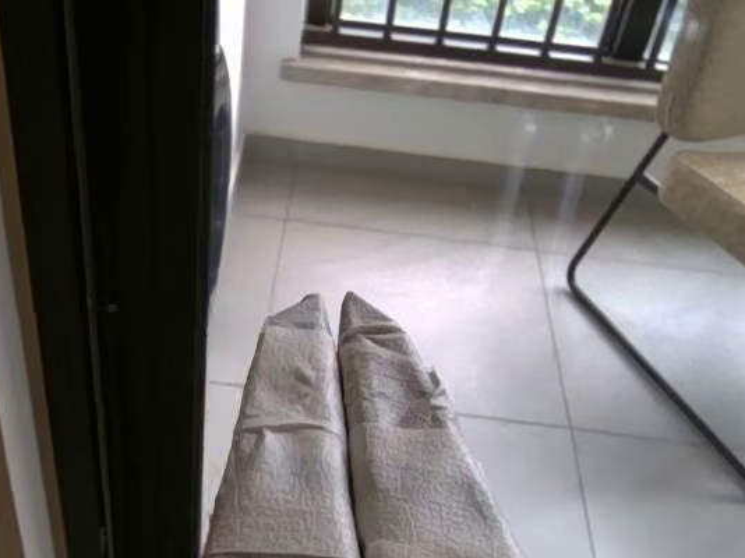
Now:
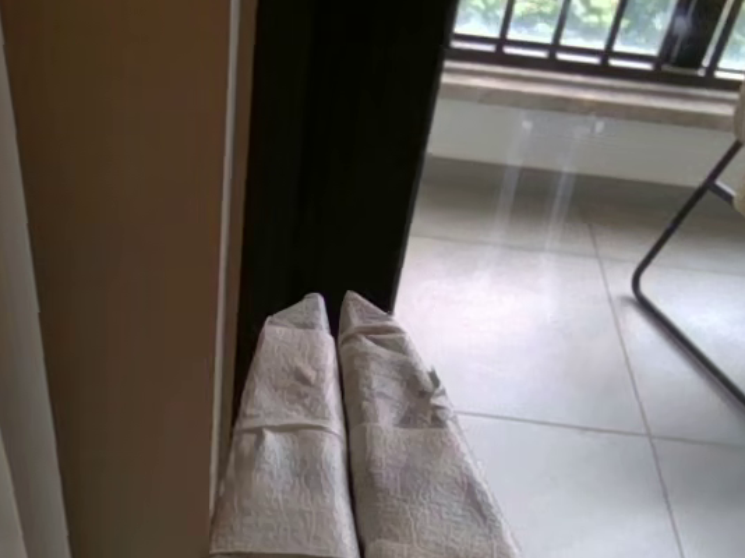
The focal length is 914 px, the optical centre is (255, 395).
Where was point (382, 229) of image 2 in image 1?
[191, 210]
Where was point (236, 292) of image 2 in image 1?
[38, 273]
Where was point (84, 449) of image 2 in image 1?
out of view
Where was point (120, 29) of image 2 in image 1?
out of view
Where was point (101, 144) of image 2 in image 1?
out of view
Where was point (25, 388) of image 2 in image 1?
out of view
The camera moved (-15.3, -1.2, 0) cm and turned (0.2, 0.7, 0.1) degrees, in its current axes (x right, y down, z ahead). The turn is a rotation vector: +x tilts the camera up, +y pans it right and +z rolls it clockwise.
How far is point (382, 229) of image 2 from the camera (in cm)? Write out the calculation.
In image 1: (191, 210)
Lens distortion: small
With the camera's turn undone = (191, 210) rotated by (-0.2, -0.7, -0.1) degrees = (179, 213)
Disparity in x = 179 - 382 = -203 px
Pixels from centre = 179 - 255 = -76 px
Depth = (focal length * move right - pixels from centre * move ahead) / disparity = (914 * (-15.3) - (-76) * 0) / (-203) = (-13984.2 - 0) / (-203) = -13984.2 / (-203) = 68.9 cm
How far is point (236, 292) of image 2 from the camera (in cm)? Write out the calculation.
In image 1: (38, 273)
Lens distortion: small
With the camera's turn undone = (38, 273) rotated by (-0.2, -0.7, -0.1) degrees = (26, 276)
Disparity in x = 26 - 236 = -210 px
Pixels from centre = 26 - 255 = -229 px
Depth = (focal length * move right - pixels from centre * move ahead) / disparity = (914 * (-15.3) - (-229) * 0) / (-210) = (-13984.2 - 0) / (-210) = -13984.2 / (-210) = 66.6 cm
